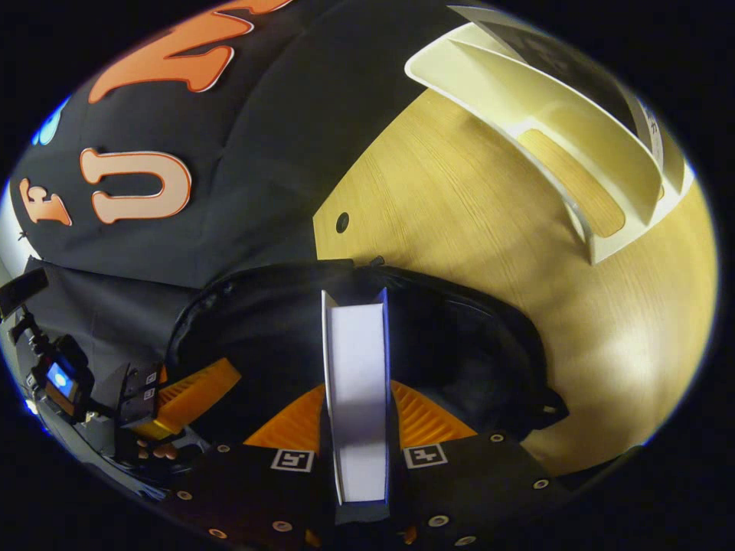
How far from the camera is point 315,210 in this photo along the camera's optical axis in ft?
2.403

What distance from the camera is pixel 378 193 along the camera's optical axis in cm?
49.6

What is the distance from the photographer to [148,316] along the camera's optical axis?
577mm

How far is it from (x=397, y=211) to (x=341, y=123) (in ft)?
0.859

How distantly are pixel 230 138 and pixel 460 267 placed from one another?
508mm

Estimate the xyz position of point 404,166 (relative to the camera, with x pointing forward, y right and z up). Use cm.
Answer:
(43.4, 7.6, 24.1)

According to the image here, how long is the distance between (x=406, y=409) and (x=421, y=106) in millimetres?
566

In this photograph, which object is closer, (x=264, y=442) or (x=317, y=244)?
(x=264, y=442)

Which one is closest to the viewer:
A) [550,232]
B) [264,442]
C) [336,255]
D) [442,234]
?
[264,442]

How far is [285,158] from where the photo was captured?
489 millimetres

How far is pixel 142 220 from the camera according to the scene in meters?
0.446

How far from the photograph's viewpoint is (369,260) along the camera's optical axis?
0.509 meters

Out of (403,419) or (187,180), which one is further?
(187,180)

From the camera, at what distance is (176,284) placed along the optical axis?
2.681 ft

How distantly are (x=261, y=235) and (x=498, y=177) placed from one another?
712 millimetres

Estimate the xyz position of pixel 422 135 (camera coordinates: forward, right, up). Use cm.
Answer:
(39.5, 11.1, 30.7)

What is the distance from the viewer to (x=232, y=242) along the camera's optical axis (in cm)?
72.6

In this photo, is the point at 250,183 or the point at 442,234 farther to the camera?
the point at 250,183

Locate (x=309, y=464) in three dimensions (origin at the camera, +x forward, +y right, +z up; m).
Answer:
(0.058, -0.018, -0.073)

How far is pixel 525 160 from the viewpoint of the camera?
23.9 centimetres

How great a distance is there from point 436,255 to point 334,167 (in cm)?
39.6

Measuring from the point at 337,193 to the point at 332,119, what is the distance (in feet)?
0.845

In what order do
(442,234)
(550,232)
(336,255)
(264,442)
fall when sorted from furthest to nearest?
(336,255) > (442,234) > (550,232) > (264,442)
